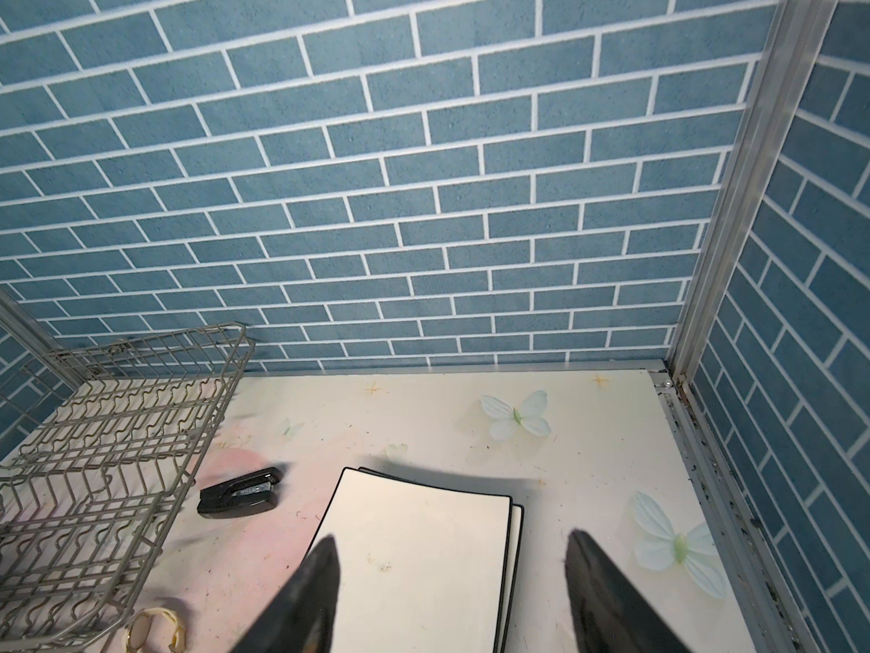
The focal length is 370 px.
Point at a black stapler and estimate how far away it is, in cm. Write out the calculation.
Location: (245, 495)
Endpoints: (197, 509), (272, 487)
Size in the image = sqrt((272 - 197)^2 + (509 - 487)^2) = 78 px
Actual size ≈ 10.2 cm
Depth = focal length * actual size / size in the image = 370 * 10.2 / 78 = 48.4 cm
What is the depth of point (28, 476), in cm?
60.4
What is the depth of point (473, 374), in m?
0.646
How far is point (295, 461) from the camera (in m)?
0.562
